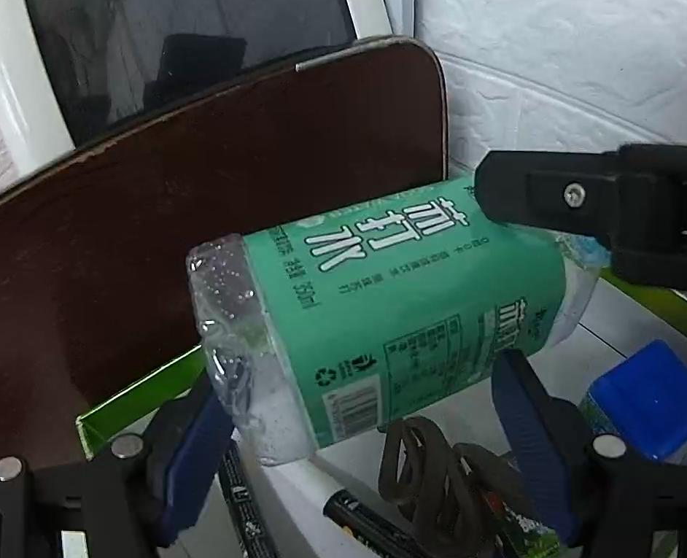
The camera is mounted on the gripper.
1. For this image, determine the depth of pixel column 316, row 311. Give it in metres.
Around 0.096 metres
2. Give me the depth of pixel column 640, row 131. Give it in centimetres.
Around 17.2 centimetres
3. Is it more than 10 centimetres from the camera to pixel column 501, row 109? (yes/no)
Yes
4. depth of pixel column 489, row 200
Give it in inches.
Around 4.2 inches
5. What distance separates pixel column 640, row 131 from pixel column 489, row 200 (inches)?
Around 5.3 inches
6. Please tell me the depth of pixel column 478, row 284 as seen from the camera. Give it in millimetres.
Around 104 millimetres
